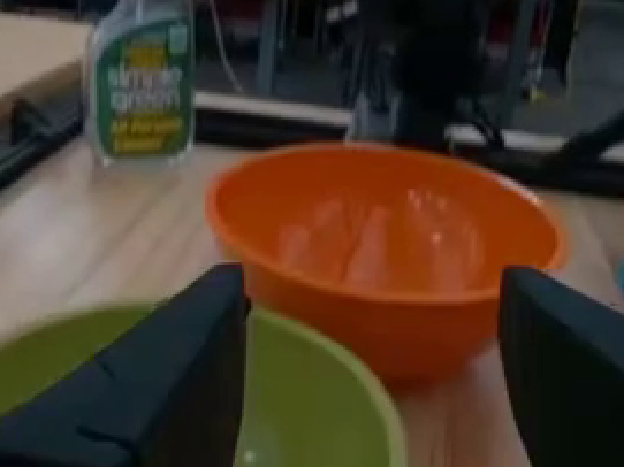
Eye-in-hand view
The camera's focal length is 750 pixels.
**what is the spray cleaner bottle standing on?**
It's standing on the wooden tabletop.

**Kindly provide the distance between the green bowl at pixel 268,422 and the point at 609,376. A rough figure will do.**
That's roughly 294 mm.

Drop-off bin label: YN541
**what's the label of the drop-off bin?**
YN541

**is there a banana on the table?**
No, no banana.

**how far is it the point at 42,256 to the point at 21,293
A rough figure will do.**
That's roughly 52 mm.

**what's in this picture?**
A wooden tabletop seen past two dark gripper fingers, with a green bowl up close, an orange bowl behind it and a Simple Green bottle at the back left.

